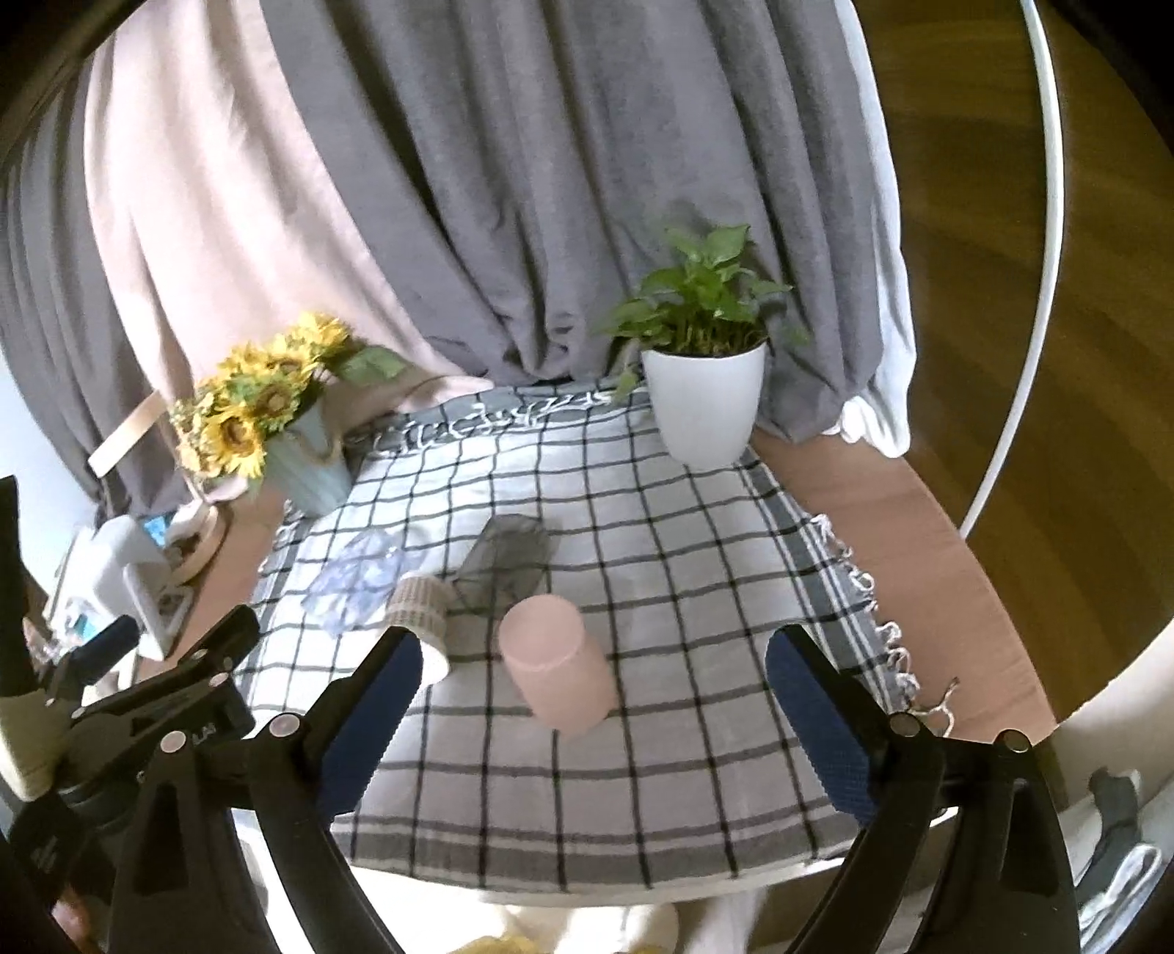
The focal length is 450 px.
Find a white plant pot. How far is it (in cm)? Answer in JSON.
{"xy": [703, 398], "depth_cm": 45.1}
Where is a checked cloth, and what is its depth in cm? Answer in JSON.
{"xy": [682, 568], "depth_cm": 42.5}
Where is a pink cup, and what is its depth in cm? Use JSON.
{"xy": [556, 664], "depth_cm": 26.2}
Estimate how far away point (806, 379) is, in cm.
50.0
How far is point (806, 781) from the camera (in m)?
0.26
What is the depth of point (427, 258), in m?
0.49
